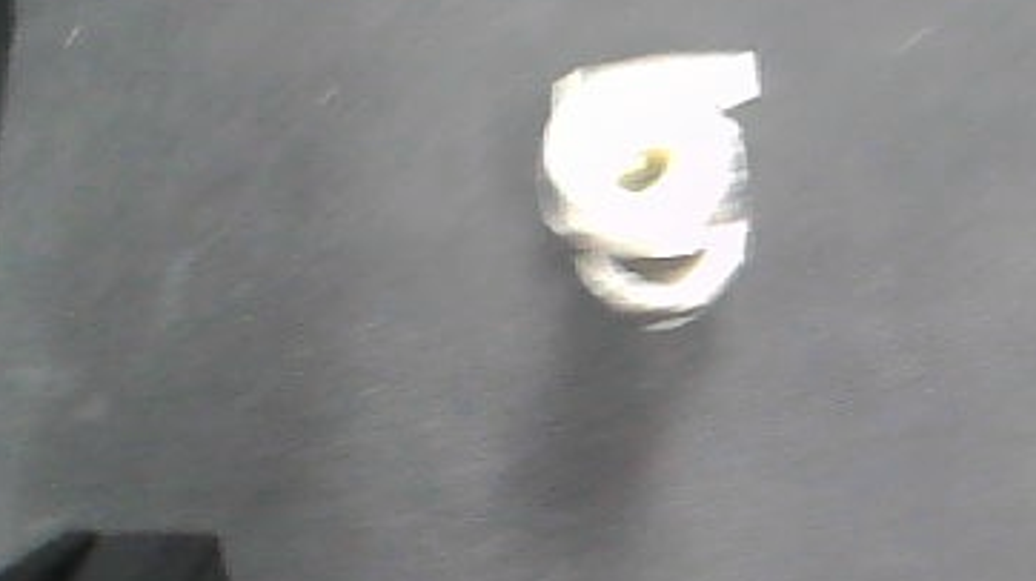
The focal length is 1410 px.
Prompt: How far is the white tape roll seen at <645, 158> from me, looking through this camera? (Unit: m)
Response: 0.283 m

